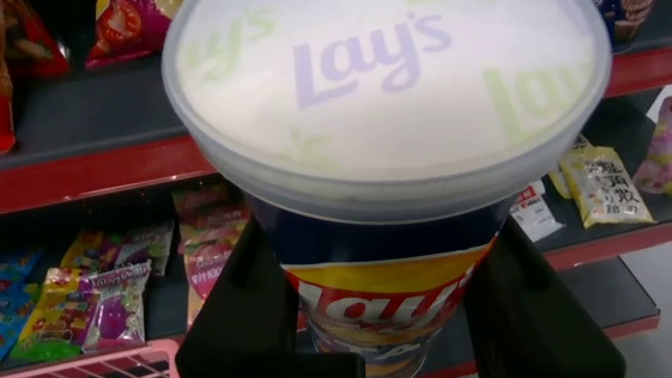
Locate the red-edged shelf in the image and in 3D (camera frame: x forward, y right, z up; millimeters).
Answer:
(83, 174), at (364, -233, 14)

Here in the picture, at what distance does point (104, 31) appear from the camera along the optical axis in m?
0.456

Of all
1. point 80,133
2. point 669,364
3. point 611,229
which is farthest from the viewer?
point 669,364

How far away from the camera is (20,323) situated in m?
0.720

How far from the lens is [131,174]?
367mm

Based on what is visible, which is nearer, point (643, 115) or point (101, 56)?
point (101, 56)

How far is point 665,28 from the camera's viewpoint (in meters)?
0.390

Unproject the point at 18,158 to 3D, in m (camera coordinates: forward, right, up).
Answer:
(0.366, -0.294, 0.029)

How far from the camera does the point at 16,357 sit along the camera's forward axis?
0.683 meters

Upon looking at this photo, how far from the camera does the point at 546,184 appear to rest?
2.582ft

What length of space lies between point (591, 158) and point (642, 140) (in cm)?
14.5

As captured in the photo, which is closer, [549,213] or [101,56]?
[101,56]

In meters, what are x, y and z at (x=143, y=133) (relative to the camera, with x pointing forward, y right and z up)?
(0.365, -0.179, 0.052)

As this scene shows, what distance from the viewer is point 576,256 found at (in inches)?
28.24

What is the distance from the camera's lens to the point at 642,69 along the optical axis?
0.380 meters

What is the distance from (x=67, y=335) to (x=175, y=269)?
19.8 cm

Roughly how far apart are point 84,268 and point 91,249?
4.8 cm

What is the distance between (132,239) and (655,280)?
1464mm

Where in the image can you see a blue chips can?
(381, 84)
